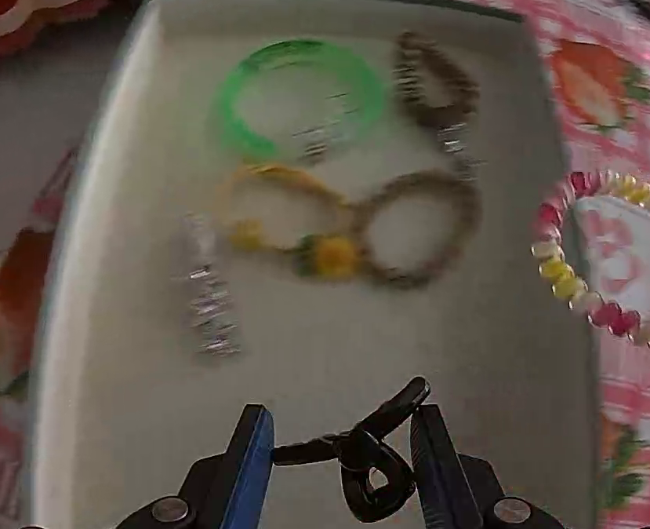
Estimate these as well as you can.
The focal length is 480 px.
The surface at (370,217) appears at a camera distance of 211 mm.
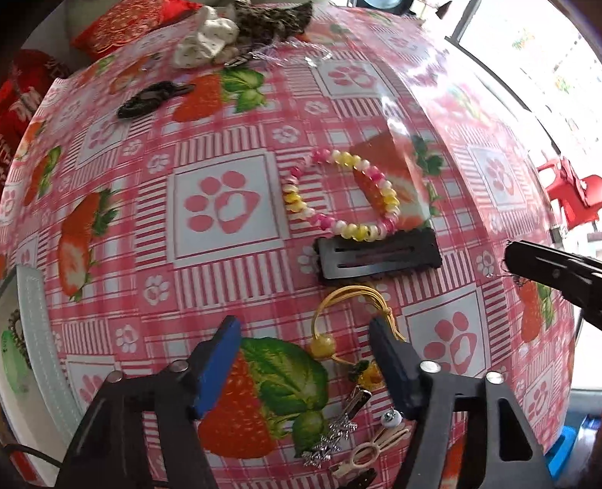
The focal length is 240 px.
The surface at (362,164) appears at a camera distance of 148 mm.
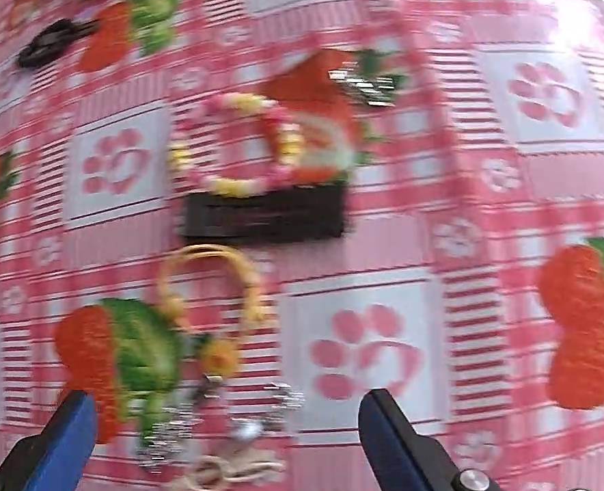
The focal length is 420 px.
The surface at (255,401) appears at a camera distance of 181 mm.
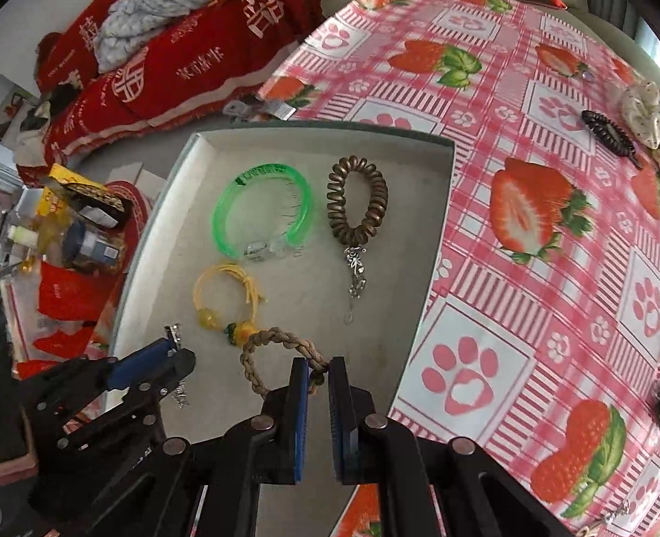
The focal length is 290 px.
The surface at (493,417) appears at a camera distance of 131 mm.
